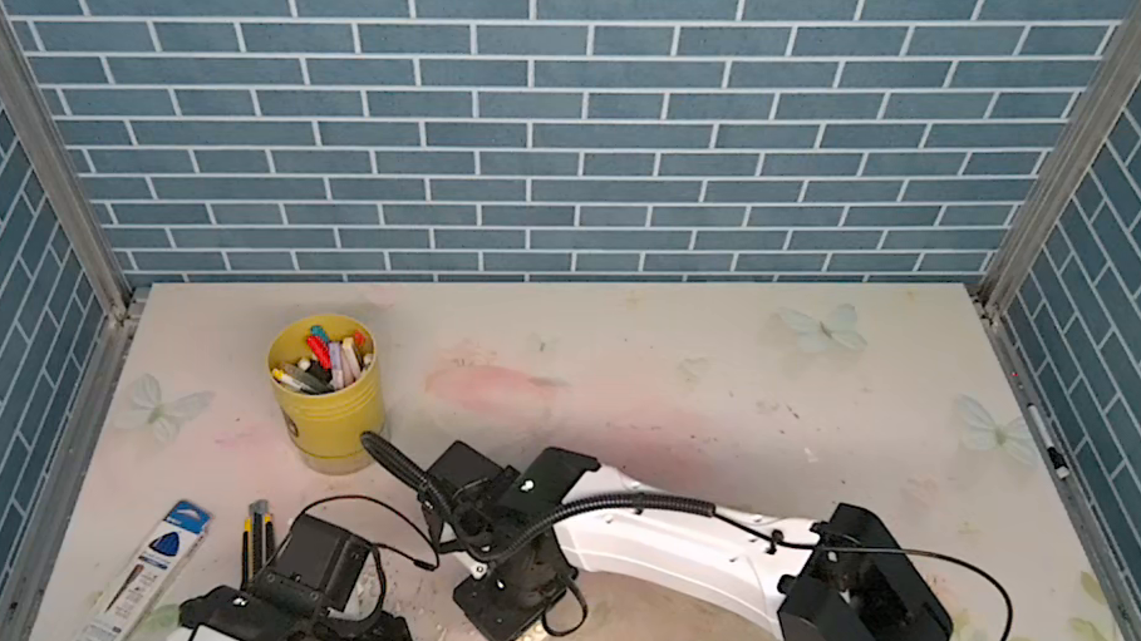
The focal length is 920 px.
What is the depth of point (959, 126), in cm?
107.7
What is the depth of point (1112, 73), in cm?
99.9
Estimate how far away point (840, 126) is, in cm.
107.4
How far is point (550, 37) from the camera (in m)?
0.98
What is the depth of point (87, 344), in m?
1.22
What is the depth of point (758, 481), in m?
1.06
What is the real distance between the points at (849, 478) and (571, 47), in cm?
57.2
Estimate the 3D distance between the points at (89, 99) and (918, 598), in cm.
98.5
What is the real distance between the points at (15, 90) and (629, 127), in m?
0.68
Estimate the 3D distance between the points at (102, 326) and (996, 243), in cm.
120.1
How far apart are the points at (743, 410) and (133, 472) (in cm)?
72.1
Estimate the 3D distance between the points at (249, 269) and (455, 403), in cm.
35.8
